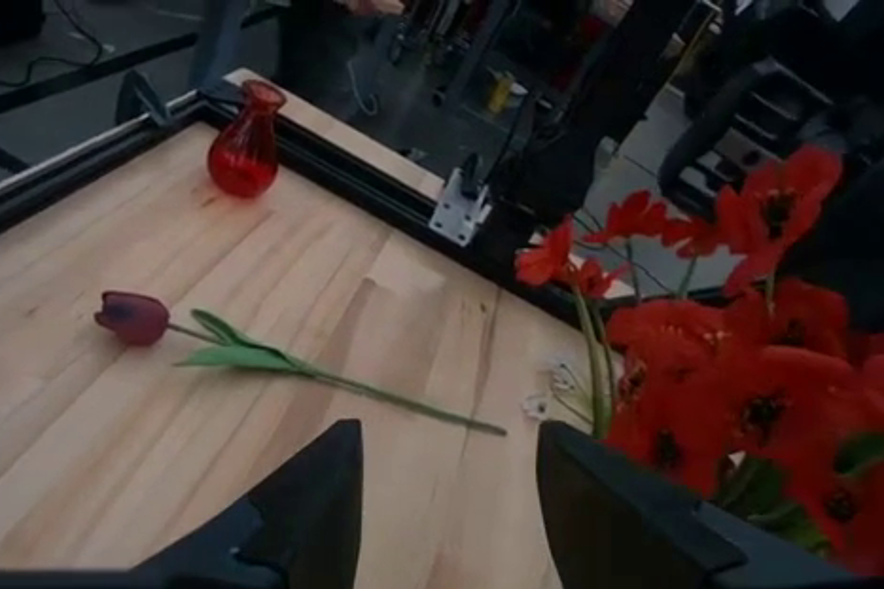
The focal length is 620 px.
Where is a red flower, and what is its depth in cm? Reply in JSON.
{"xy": [131, 315], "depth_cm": 42.2}
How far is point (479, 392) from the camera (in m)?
0.565
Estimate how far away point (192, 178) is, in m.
0.606
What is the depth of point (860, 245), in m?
0.215
